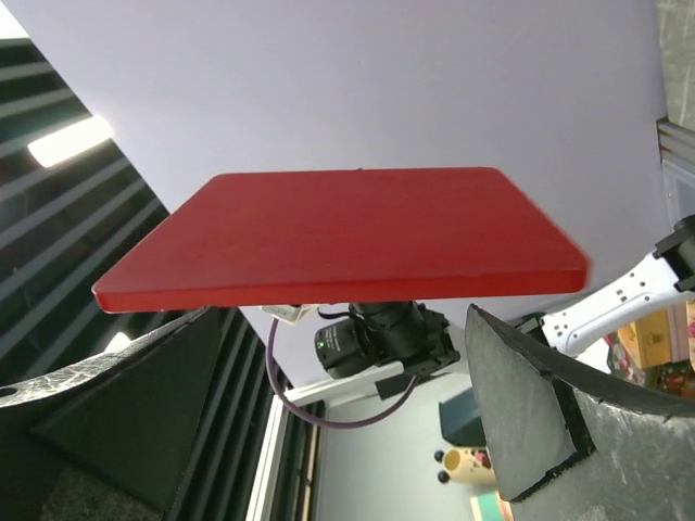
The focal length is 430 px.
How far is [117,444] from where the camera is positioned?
83 mm

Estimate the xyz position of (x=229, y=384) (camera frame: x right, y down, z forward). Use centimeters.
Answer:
(-92.5, 93.2, 312.3)

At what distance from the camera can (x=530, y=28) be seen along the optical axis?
2.087 feet

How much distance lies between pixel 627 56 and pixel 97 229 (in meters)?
2.629

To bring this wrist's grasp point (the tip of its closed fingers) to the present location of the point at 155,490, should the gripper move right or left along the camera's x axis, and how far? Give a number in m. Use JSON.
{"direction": "left", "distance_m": 0.041}

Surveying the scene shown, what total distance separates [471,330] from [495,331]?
0.082ft

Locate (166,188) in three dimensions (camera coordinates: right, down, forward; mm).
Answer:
(-361, -133, 812)

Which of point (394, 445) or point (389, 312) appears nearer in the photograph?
point (389, 312)

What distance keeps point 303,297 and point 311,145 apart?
1.985ft

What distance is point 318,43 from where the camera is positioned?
0.664m

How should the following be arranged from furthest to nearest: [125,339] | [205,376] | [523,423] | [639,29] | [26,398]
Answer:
1. [125,339]
2. [639,29]
3. [205,376]
4. [523,423]
5. [26,398]

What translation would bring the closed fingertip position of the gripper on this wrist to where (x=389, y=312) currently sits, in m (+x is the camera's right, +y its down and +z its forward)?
(0.040, 0.038, 0.294)

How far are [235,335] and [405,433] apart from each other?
1.518m

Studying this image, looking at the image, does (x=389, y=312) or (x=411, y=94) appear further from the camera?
(x=411, y=94)

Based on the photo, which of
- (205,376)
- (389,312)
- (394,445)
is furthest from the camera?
(394,445)

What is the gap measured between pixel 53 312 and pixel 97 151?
3.515ft

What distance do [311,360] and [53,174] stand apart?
2083mm

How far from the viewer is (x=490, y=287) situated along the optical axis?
7.36 inches

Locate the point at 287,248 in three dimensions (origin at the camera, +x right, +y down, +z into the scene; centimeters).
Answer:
(-3.5, -0.5, 21.9)

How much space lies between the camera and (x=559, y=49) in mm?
648

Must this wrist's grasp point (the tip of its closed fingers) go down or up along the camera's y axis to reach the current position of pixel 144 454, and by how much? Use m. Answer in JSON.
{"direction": "down", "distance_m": 0.025}

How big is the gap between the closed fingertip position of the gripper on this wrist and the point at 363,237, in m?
0.083

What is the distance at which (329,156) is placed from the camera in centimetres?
76.0

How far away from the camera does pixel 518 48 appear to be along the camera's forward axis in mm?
650

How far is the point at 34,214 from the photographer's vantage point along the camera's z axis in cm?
208.2

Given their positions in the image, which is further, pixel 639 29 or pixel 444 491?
pixel 444 491

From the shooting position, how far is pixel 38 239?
208.1 centimetres
